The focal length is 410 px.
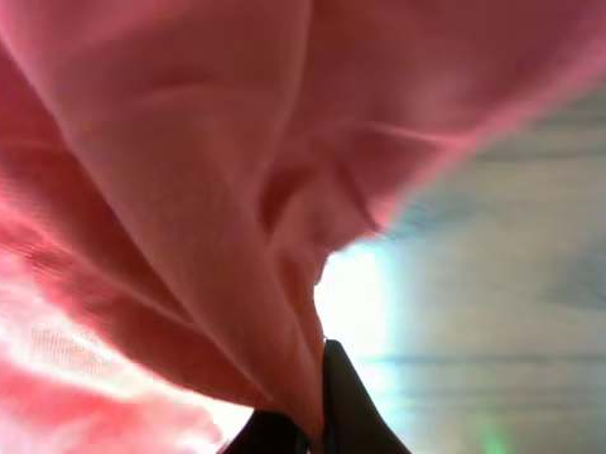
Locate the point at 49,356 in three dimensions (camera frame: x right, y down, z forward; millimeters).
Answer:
(-90, 46, 146)

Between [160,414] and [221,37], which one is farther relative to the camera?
[160,414]

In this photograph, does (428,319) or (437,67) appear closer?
(437,67)

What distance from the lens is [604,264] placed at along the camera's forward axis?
0.416ft

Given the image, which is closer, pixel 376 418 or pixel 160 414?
pixel 376 418

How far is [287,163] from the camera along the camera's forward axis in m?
0.12

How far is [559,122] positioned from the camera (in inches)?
4.12

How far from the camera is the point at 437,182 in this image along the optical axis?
116 mm

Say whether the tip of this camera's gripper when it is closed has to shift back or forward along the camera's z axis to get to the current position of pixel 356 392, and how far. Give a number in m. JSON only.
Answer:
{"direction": "back", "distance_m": 0.026}

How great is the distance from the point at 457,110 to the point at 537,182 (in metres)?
0.03

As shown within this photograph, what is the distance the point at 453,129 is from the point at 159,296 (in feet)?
0.32

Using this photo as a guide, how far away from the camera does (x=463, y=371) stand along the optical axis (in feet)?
0.49

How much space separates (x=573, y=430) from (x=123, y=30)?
0.22m

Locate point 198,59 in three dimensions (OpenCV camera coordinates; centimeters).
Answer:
(-2.6, -4.1, 10.1)

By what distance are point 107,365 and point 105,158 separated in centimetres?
7.8

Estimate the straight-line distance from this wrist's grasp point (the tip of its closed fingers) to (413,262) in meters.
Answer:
0.05

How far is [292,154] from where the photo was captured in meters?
0.11

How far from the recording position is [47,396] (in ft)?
0.52

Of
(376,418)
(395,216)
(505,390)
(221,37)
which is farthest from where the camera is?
(505,390)

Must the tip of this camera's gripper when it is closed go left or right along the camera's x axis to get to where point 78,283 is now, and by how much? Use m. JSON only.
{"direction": "left", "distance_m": 0.071}

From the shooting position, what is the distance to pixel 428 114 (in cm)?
10.8

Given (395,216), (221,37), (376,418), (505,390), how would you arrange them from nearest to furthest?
(376,418), (221,37), (395,216), (505,390)

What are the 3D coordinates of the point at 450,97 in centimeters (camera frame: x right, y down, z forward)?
(3.8, -3.4, 10.6)

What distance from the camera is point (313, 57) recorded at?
0.10 meters

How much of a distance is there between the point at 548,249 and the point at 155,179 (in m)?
0.12

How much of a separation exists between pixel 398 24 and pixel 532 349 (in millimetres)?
120

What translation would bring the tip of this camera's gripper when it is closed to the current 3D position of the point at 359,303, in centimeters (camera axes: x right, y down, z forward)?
(1.7, -0.9, 3.9)
